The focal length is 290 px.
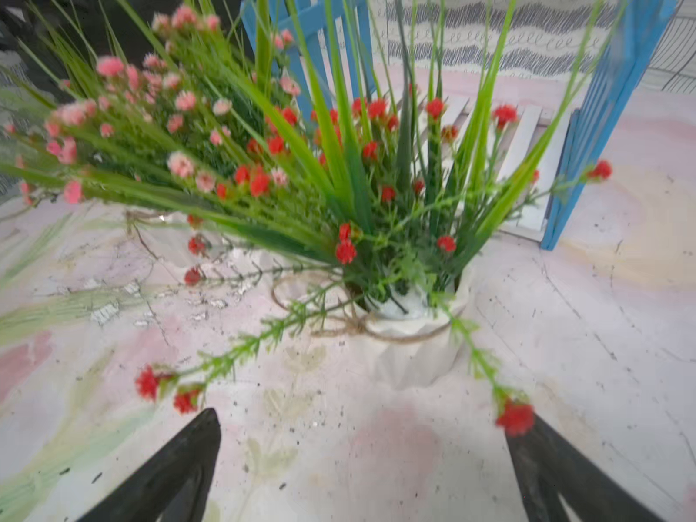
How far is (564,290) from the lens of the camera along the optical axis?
0.23 m

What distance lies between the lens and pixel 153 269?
0.32m

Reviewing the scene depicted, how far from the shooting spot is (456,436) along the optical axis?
0.19m

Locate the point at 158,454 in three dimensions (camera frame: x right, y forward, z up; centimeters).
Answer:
(-4.8, 7.7, -4.6)

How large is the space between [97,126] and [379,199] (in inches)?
5.45

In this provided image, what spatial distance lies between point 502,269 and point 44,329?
441mm

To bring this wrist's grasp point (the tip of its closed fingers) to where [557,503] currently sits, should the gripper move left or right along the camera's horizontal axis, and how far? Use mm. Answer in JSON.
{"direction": "right", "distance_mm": 52}

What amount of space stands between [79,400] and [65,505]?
0.07 m

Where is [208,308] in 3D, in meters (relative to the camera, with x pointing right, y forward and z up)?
(-0.132, 0.283, -0.041)

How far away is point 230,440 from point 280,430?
36 mm

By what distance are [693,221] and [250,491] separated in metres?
0.42

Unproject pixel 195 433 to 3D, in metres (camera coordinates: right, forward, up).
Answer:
(-0.044, 0.087, -0.046)

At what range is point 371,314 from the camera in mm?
165

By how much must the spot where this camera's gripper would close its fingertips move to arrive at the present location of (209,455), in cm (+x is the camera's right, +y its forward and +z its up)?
(-4.7, -0.2, -0.7)

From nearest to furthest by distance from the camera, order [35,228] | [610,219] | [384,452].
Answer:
[384,452] → [610,219] → [35,228]

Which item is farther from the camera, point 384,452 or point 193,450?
point 384,452

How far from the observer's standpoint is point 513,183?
11.5cm

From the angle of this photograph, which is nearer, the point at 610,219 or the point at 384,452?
the point at 384,452

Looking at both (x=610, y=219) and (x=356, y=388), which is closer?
(x=356, y=388)

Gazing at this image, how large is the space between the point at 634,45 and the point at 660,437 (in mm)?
220

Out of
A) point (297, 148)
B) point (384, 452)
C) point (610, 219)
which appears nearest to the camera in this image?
point (297, 148)

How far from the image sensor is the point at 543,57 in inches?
17.70

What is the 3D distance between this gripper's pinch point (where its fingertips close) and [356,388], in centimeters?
12.7

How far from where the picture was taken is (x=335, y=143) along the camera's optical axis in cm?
10.5

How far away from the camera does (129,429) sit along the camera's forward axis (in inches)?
8.90

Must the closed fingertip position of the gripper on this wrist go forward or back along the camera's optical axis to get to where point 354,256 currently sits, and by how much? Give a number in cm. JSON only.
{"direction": "forward", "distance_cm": 2.8}

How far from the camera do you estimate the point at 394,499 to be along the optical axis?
0.17m
